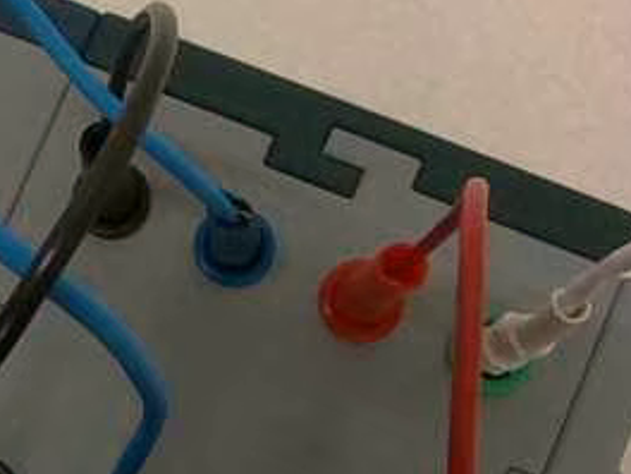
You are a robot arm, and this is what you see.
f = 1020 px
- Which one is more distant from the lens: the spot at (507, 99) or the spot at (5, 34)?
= spot at (507, 99)
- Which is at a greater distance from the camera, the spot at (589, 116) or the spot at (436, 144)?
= spot at (589, 116)
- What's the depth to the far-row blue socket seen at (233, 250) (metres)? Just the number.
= 0.178
